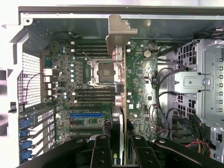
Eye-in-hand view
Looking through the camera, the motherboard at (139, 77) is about 0.38 meters away.
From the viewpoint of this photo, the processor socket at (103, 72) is 0.38 meters away.
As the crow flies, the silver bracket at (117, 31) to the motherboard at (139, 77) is 0.28 meters.
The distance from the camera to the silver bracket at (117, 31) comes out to 0.12 meters.
